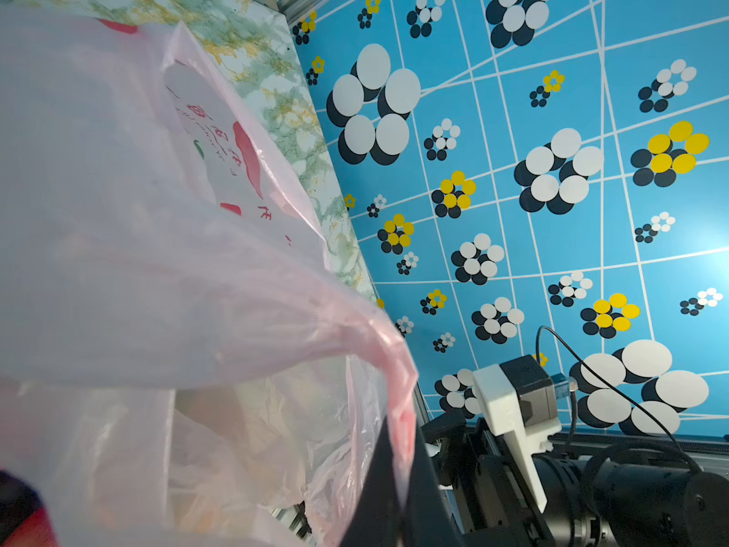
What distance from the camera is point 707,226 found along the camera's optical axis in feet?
1.411

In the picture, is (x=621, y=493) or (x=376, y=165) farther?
(x=376, y=165)

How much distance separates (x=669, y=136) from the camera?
16.38 inches

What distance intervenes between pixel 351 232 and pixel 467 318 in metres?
0.328

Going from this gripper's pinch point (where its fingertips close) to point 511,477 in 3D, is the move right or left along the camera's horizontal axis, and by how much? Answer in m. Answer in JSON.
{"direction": "right", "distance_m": 0.097}

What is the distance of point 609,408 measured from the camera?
0.613 meters

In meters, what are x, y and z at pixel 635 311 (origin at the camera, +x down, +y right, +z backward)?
(0.068, 0.511, -0.526)

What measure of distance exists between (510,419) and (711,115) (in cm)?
55.4

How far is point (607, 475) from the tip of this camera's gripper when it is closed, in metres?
0.224

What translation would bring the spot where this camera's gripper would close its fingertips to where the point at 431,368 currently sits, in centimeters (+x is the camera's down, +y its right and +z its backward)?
(18.5, 17.1, -70.5)

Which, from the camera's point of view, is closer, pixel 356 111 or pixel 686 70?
pixel 686 70

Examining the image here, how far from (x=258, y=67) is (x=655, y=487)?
26.73 inches

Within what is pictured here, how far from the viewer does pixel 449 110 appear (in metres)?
0.563

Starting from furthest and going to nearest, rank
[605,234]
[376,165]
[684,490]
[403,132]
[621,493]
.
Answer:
[376,165], [403,132], [605,234], [621,493], [684,490]

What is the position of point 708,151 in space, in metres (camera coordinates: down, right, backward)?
(-0.173, 0.525, -0.399)

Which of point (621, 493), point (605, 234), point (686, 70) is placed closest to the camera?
point (621, 493)

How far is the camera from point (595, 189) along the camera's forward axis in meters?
0.490

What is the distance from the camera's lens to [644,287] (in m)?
0.505

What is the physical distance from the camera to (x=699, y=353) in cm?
50.0

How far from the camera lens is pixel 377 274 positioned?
773 millimetres

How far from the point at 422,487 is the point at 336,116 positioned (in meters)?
0.721

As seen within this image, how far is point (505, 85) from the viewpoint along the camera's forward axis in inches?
19.82

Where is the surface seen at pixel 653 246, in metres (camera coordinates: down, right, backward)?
(-0.043, 0.502, -0.476)

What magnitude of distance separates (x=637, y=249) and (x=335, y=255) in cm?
55.5

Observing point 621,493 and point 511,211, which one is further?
point 511,211

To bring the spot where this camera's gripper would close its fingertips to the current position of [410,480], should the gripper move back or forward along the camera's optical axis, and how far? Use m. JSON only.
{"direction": "back", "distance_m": 0.028}

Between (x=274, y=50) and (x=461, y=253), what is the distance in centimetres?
52.1
